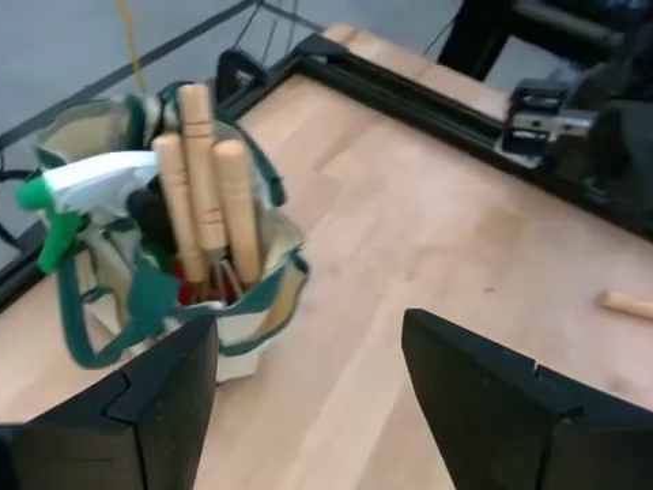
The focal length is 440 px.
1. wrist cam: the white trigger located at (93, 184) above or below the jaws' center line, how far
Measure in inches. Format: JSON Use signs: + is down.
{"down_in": -0.3}
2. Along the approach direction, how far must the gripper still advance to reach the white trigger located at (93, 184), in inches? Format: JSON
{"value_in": 5.5}
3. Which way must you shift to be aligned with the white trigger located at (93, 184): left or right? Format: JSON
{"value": "left"}
